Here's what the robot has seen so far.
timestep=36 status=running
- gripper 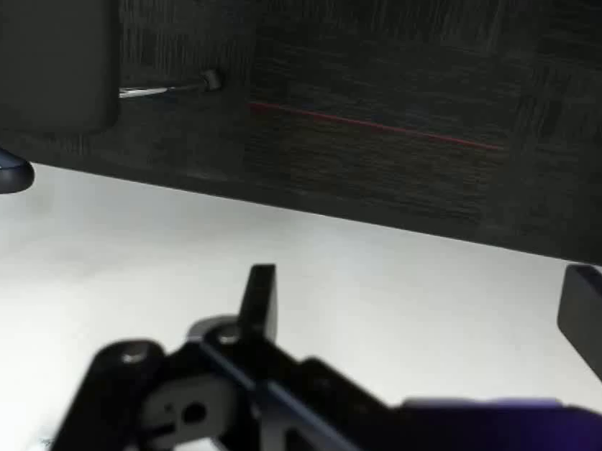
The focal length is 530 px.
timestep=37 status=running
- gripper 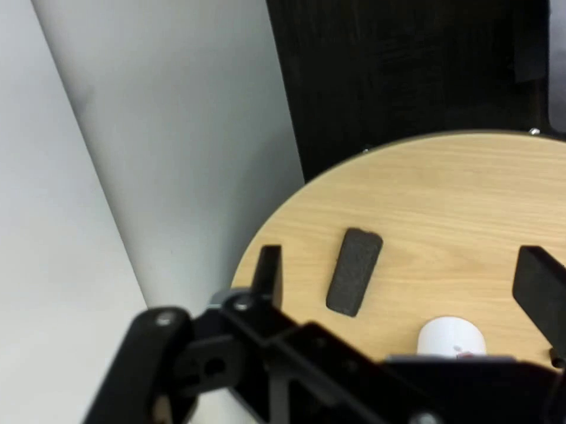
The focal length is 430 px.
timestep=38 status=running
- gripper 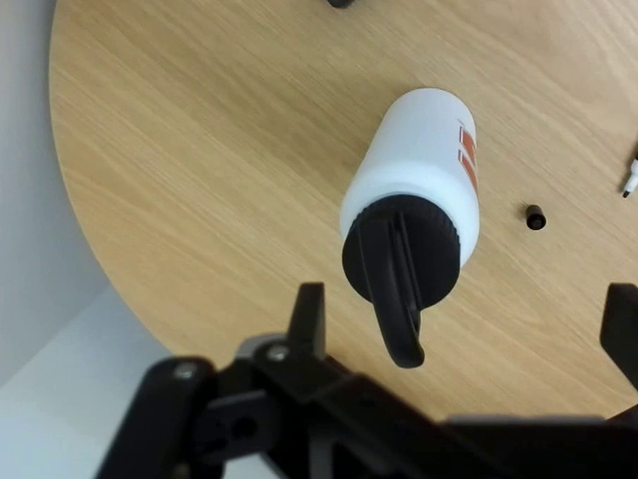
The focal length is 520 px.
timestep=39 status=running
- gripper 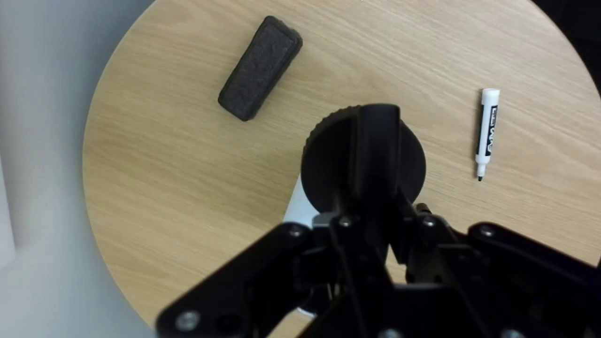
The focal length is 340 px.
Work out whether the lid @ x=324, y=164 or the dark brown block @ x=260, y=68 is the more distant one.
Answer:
the dark brown block
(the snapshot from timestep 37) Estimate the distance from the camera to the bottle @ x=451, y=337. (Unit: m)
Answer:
approx. 0.55 m
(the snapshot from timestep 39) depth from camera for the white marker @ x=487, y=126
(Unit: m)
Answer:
approx. 0.42 m
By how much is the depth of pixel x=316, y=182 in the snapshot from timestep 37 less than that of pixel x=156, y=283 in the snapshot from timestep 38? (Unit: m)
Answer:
0.11 m
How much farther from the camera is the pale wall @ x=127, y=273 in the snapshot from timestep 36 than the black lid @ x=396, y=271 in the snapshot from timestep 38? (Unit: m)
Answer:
0.63 m
